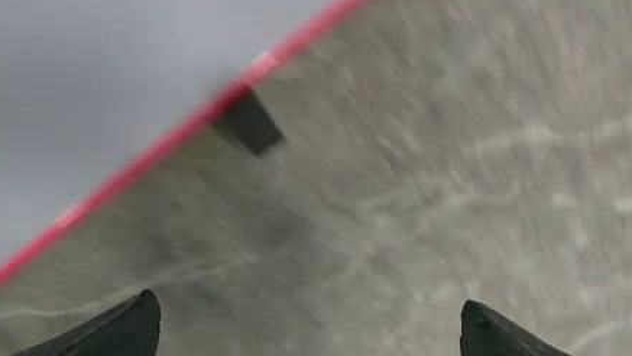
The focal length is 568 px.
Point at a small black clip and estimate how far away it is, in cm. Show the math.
Position in the image: (249, 120)
Edge pixels: (230, 104), (266, 151)
Span in the image = √((266 - 230)² + (151 - 104)²) = 59 px
Real span ≈ 2.2 cm
Distance = focal length × real span / span in the image = 568 × 2.2 / 59 = 21.2 cm
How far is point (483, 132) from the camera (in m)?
0.258
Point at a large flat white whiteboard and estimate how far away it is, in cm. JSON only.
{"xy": [58, 23], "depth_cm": 18.7}
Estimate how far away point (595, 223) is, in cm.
30.2
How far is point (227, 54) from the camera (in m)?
0.206
